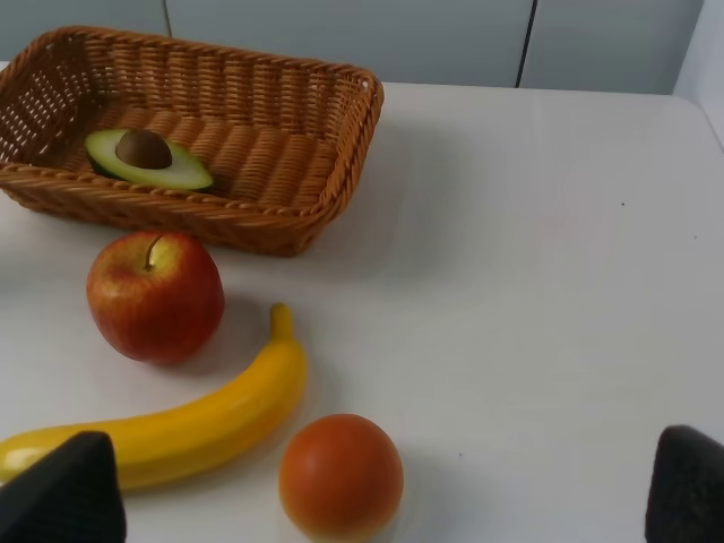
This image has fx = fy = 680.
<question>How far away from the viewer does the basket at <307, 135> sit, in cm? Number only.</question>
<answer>57.8</answer>
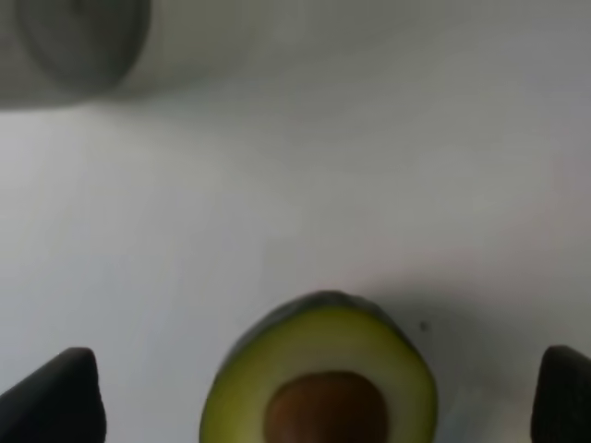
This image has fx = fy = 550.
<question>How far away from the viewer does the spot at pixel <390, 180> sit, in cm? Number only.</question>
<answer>16.9</answer>
